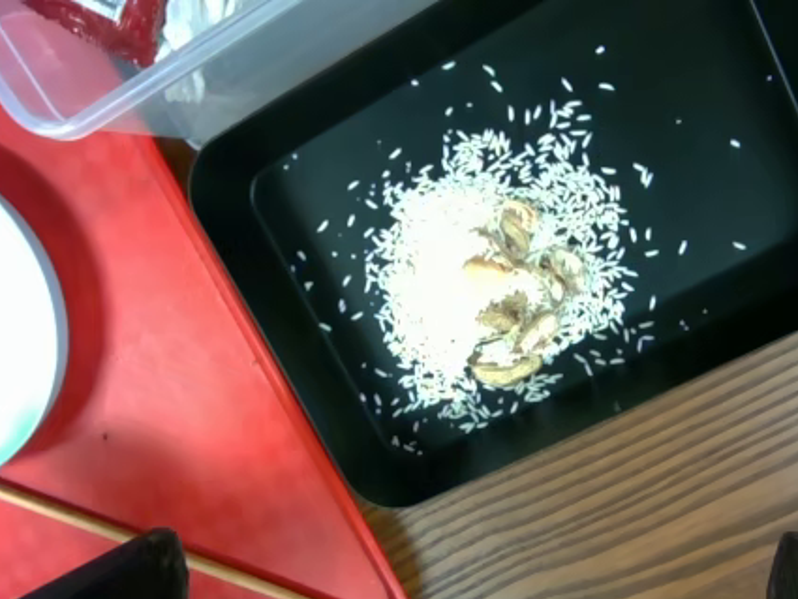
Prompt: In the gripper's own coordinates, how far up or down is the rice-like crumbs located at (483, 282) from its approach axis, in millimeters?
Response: 26 millimeters down

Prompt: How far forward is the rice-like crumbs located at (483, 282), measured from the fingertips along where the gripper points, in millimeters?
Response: 204 millimeters

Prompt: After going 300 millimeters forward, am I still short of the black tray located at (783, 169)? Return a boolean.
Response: false

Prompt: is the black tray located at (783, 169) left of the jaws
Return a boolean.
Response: false

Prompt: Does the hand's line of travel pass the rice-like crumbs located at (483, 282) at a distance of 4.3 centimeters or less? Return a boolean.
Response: true

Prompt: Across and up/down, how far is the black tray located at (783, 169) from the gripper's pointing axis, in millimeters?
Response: 138 millimeters right and 26 millimeters up

